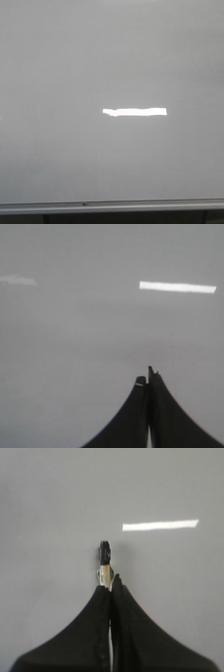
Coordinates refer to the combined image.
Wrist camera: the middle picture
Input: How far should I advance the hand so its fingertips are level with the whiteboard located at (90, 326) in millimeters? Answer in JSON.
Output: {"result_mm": 267}
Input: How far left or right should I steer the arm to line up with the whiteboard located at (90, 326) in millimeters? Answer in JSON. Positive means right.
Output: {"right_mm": -97}
